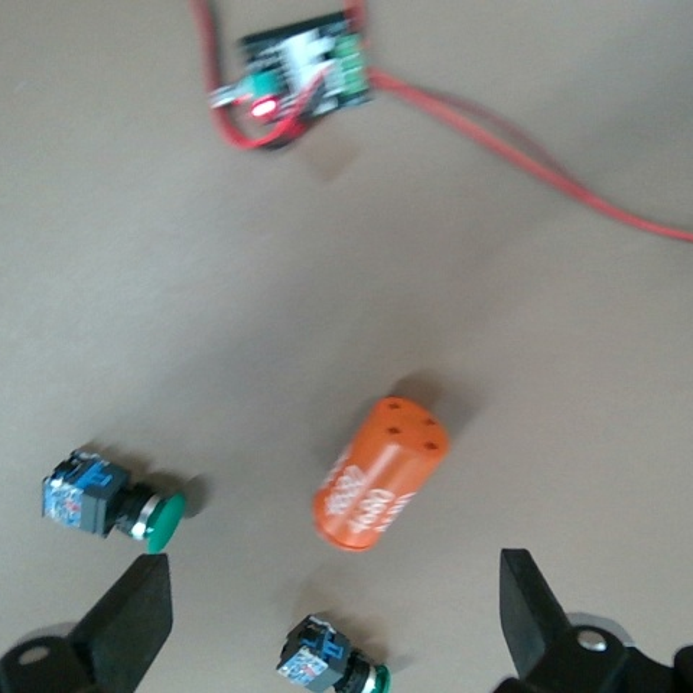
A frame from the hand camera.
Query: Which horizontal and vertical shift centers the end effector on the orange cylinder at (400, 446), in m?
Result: right 0.023 meters; up 0.006 meters
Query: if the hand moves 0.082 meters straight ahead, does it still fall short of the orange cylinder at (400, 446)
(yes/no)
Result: yes
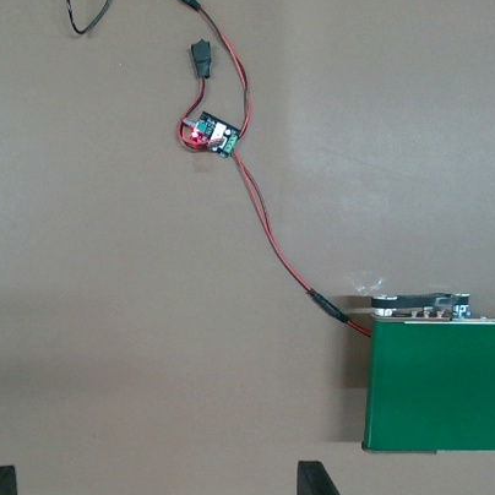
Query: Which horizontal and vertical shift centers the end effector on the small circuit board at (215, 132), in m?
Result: right 0.038 meters; up 0.212 meters
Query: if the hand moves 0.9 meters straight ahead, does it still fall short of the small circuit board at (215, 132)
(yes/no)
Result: no
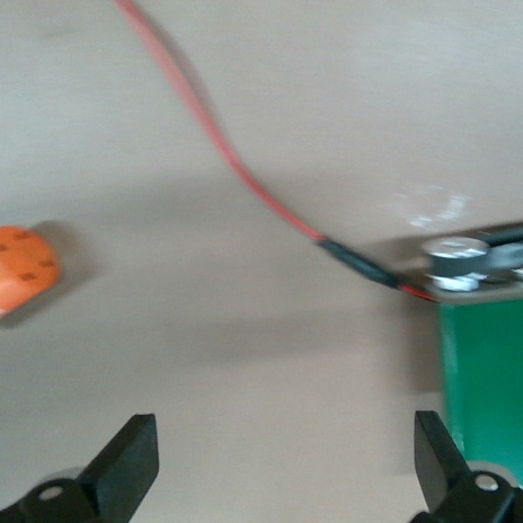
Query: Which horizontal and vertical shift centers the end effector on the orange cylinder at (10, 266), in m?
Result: left 0.169 meters; up 0.049 meters
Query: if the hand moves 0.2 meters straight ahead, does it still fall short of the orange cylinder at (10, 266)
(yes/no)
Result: no
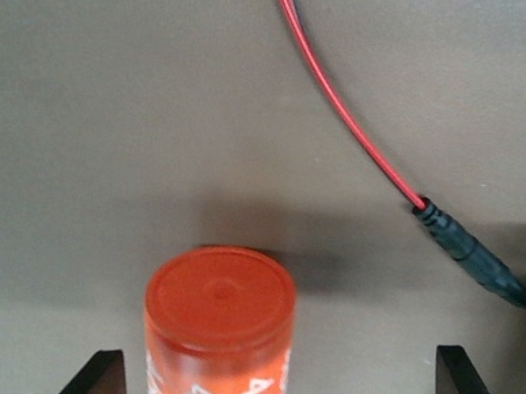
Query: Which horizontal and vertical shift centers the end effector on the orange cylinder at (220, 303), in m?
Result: left 0.019 meters; up 0.019 meters
